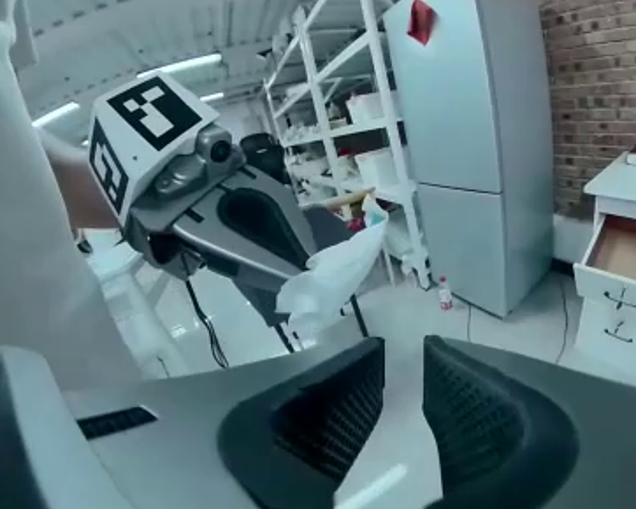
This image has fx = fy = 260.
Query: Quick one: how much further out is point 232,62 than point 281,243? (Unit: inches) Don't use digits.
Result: one hundred fifty-eight inches
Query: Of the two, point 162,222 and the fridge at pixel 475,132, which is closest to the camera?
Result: point 162,222
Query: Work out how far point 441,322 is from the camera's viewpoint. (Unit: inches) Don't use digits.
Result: fifty-three inches
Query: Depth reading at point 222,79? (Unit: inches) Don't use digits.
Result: one hundred ninety-six inches
